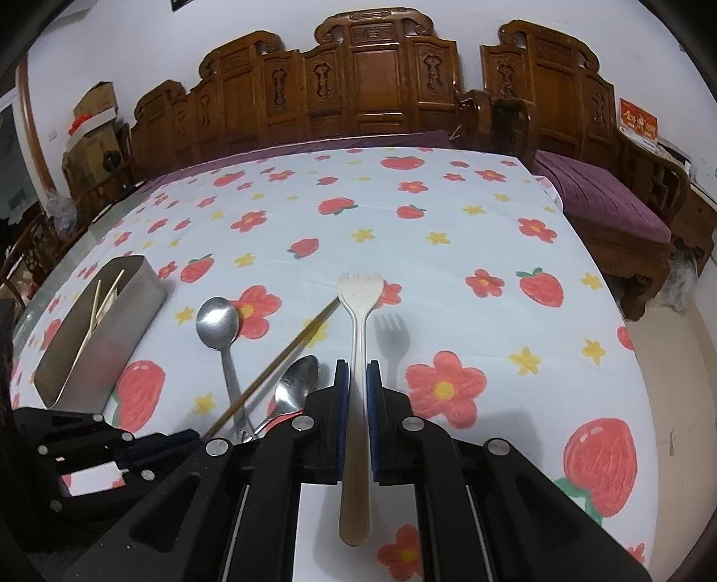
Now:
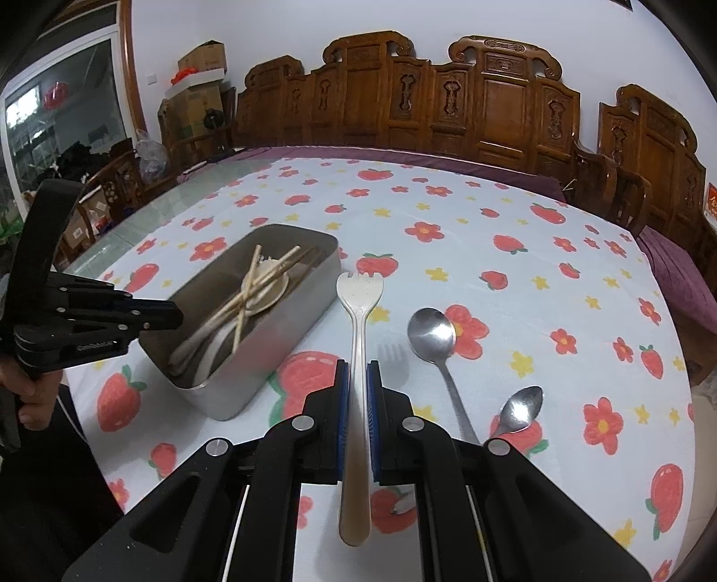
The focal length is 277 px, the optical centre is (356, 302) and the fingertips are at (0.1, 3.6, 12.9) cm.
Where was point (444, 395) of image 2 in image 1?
[221, 381]
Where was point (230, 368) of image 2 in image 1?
[69, 390]
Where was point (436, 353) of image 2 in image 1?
[210, 339]
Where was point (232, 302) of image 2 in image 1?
[87, 335]
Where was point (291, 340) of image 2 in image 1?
[122, 355]
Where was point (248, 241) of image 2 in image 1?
[98, 280]
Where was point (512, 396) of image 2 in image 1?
[284, 373]
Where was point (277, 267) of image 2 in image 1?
[110, 296]
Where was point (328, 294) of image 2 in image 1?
[149, 308]
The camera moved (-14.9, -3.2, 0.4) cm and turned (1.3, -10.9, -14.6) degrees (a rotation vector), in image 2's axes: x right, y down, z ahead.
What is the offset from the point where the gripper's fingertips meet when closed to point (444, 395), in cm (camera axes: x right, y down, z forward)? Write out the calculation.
Same point in image 1: (221, 381)
Lens distortion: too large to triangulate
Depth by eye ≈ 20.6 cm
Right of the camera ≈ 7.1 cm
Down from the camera ≈ 7.5 cm
Offset = (right, down, depth) − fingertips = (7.1, 7.5, 20.6) − (0.1, 3.6, 12.9) = (7.0, 3.9, 7.7) cm
If I closed now, would that point be between the fingertips? no
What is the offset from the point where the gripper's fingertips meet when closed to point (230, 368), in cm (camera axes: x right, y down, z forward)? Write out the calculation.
Same point in image 1: (69, 390)
Lens distortion: too large to triangulate
Depth by eye ≈ 18.0 cm
Right of the camera ≈ -9.1 cm
Down from the camera ≈ 4.8 cm
Offset = (right, down, depth) − fingertips = (-9.1, 4.8, 18.0) − (0.1, 3.6, 12.9) = (-9.2, 1.2, 5.1) cm
If I closed now, would that point be between the fingertips? no
